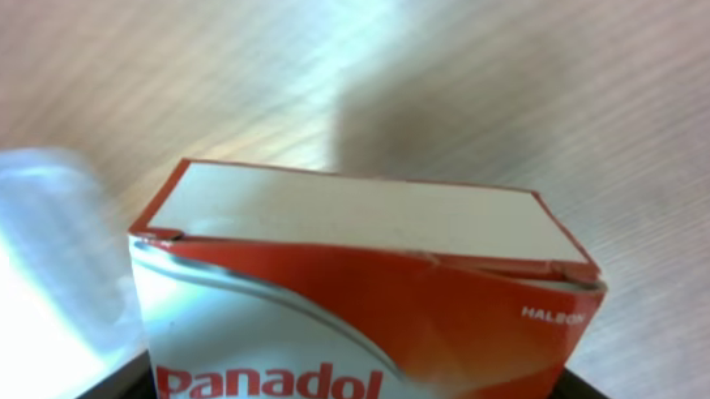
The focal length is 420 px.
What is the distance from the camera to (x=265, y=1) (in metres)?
0.190

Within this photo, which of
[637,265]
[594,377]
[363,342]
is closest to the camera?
[363,342]

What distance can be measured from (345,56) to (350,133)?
0.035 metres

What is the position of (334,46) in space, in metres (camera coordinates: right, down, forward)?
(-0.009, -0.070, 0.192)

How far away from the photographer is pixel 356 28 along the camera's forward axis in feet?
0.619

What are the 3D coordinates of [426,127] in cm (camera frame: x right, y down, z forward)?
(3.3, -3.4, 19.8)

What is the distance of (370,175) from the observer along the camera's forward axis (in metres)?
0.207

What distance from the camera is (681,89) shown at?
0.181m

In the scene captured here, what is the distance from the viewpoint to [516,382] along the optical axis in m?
0.063

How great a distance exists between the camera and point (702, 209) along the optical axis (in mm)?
195

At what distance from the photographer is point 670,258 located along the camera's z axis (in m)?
0.203

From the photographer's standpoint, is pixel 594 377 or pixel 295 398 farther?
pixel 594 377

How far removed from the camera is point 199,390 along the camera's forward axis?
0.206ft

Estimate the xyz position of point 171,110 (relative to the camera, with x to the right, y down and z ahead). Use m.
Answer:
(-0.093, -0.045, 0.210)

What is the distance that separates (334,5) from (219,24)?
0.180 ft

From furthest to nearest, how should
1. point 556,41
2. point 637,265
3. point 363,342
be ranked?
1. point 637,265
2. point 556,41
3. point 363,342

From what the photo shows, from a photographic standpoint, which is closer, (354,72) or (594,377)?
(354,72)

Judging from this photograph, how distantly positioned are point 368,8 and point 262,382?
0.168 meters

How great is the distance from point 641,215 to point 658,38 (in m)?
0.077

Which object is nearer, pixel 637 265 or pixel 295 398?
pixel 295 398

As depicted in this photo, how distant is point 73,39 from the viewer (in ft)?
0.672

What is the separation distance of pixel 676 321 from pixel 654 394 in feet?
0.144

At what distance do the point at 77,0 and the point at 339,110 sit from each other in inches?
5.48
